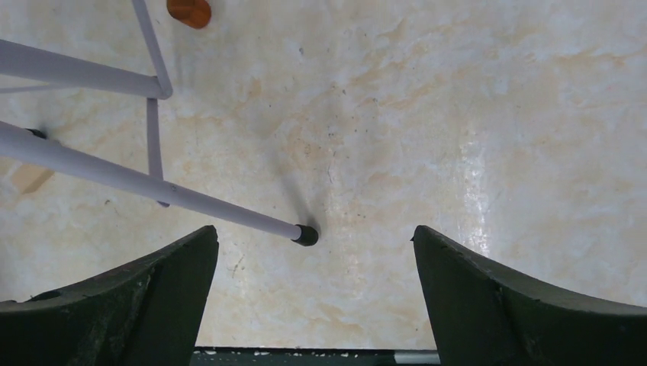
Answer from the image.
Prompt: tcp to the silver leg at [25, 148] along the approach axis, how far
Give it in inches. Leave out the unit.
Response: 1.1

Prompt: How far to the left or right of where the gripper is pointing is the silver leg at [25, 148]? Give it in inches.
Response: left 5.2

